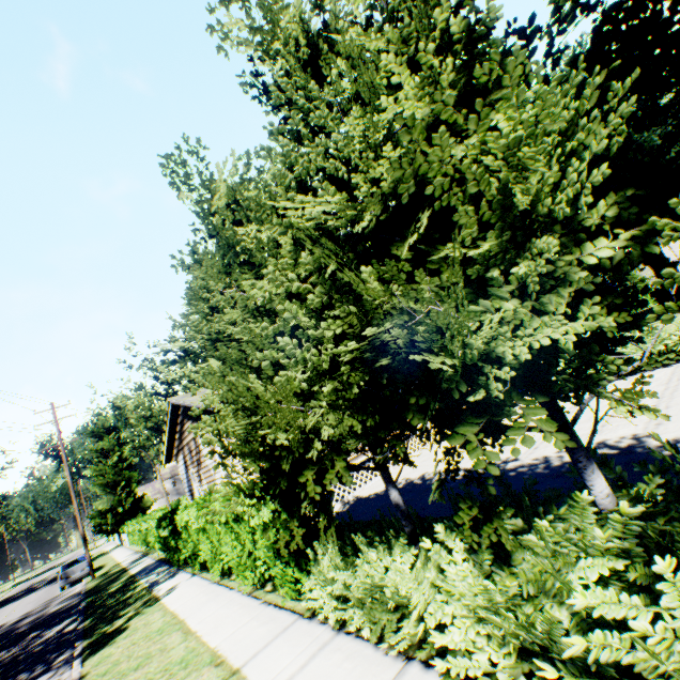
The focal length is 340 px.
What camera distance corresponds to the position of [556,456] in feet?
26.2

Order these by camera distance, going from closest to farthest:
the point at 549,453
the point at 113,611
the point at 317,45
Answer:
the point at 317,45, the point at 549,453, the point at 113,611

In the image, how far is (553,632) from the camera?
237cm

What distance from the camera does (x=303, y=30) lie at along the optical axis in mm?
3679

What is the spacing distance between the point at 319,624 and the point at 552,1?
7.42 metres

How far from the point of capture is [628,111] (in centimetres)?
148

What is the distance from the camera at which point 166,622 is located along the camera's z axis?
822 cm

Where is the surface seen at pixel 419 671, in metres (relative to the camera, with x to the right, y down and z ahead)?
(0.83, 3.45, 3.56)

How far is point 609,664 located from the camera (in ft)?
7.76

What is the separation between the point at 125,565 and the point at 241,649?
2174 centimetres

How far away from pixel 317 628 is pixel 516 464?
6.01m

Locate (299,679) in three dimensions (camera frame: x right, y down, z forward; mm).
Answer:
(-498, 4205, 4238)

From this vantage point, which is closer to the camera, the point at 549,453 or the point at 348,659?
the point at 348,659

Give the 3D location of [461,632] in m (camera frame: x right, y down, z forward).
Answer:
(1.15, 2.77, 3.24)

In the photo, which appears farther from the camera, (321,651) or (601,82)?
(321,651)

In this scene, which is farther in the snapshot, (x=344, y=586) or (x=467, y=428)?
(x=344, y=586)

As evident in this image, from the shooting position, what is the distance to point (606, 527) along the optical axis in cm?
279

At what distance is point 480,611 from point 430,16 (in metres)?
4.84

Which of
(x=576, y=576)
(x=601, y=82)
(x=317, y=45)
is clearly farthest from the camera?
(x=317, y=45)

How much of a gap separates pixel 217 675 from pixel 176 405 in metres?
12.7

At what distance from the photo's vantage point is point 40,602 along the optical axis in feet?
74.2

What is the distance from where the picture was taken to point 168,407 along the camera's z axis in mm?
15896

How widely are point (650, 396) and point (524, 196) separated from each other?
1.65 m
